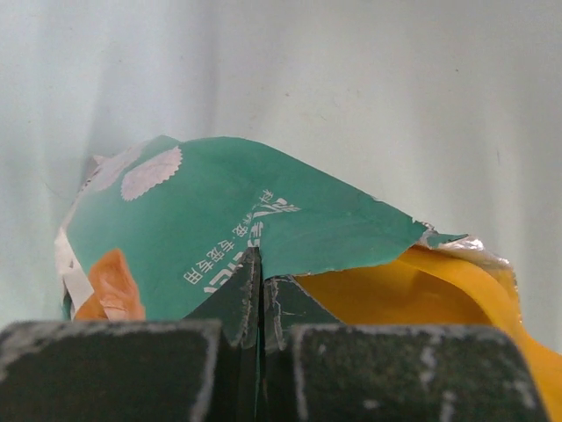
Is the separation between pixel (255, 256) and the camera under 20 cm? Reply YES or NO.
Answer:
YES.
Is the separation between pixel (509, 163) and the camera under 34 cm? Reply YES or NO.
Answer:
NO.
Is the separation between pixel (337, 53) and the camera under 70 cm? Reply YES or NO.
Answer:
YES.
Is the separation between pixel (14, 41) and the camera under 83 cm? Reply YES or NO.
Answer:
YES.
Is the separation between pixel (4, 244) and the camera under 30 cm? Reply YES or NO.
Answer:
NO.
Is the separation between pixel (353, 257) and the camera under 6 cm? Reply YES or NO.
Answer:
NO.
